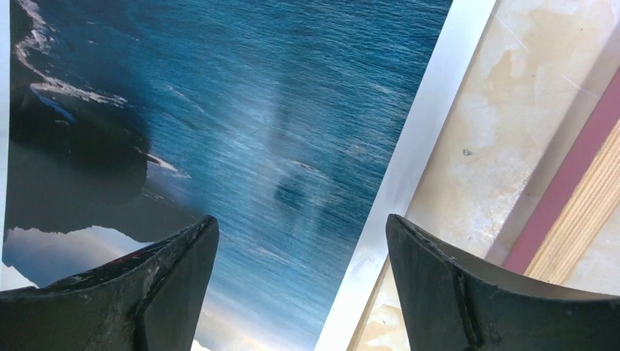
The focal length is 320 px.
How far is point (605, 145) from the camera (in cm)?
13.0
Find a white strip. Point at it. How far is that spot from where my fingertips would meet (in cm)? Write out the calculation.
Where the fingertips would meet: pixel (301, 221), depth: about 14.9 cm
White strip: pixel (468, 14), depth: about 13.5 cm
Ahead = object depth - fingertip depth = 13.5 - 14.9 = -1.4 cm
Right of the fingertips: about 7.2 cm
Down from the fingertips: about -9.1 cm
Total distance = sqrt(ahead^2 + right^2 + down^2) = sqrt((-1.4)^2 + 7.2^2 + (-9.1)^2) = 11.7 cm
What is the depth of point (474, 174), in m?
0.147
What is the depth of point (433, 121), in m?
0.147
